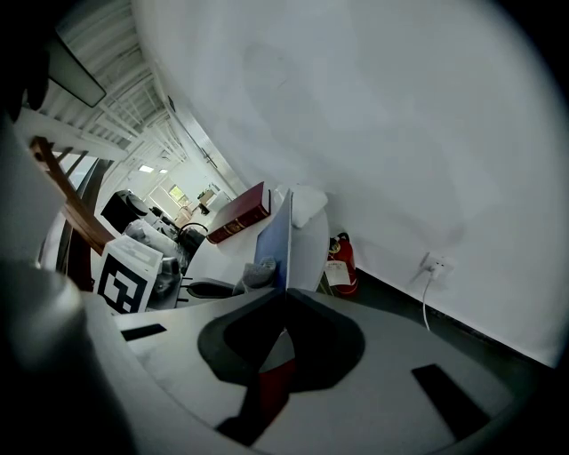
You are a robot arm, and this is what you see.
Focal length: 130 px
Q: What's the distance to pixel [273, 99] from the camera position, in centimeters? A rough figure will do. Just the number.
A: 28
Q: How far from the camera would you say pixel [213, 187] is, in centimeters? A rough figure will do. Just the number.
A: 367
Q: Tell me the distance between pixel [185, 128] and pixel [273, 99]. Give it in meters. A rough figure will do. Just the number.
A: 1.94
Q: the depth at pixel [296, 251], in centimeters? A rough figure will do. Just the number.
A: 23
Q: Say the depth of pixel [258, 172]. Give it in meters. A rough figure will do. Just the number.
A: 0.74
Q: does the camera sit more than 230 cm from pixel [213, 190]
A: Yes.
